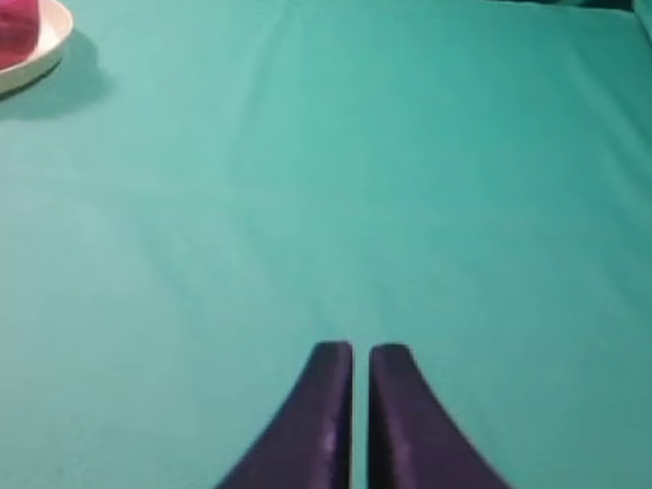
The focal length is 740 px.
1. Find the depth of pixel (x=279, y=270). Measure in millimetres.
Looks like 369mm.
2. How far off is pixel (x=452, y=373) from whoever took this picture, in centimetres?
The depth is 32.2cm.
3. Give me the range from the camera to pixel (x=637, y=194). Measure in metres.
Close to 0.432m.
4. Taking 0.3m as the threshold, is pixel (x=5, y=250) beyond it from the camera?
yes
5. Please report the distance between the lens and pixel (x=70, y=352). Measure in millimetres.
326mm, roughly.
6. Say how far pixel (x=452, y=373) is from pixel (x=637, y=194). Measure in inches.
I'd say 7.5in.
